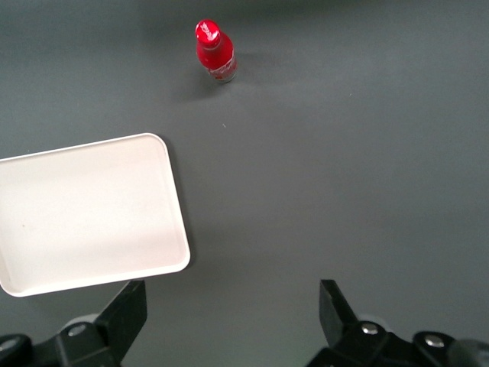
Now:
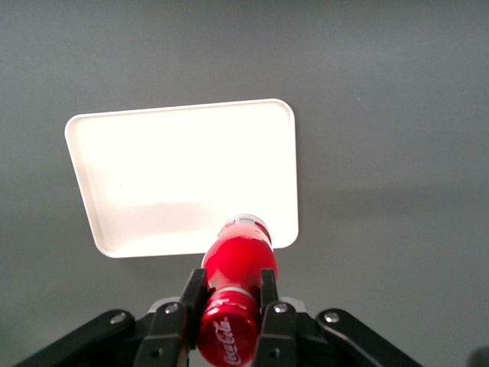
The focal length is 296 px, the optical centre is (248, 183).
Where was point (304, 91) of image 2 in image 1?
[174, 125]
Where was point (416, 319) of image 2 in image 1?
hidden
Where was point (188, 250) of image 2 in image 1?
[91, 283]
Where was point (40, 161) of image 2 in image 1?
out of view
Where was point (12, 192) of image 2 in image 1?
out of view
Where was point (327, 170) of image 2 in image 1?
[208, 193]
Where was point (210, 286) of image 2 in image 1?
moved
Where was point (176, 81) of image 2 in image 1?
[63, 127]
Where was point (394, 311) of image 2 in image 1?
[306, 332]
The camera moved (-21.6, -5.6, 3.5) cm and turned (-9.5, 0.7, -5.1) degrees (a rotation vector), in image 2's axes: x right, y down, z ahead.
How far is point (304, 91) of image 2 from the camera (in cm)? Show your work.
Match in image 1: (174, 125)
Lens distortion: small
Without the rotation = (174, 125) rotated by (9.5, -0.7, 5.1) degrees = (174, 65)
Parallax in x = 174 - 304 = -130 px
Pixels from centre = 174 - 248 = -74 px
Depth = (focal length × move right - pixels from centre × move ahead) / parallax = (296 × (-21.6) - (-74) × 3.5) / (-130) = (-6393.6 - (-259)) / (-130) = -6134.6 / (-130) = 47.2 cm
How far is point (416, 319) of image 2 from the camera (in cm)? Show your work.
Match in image 1: hidden, so can't triangulate
Depth by eye ≈ 61.6 cm
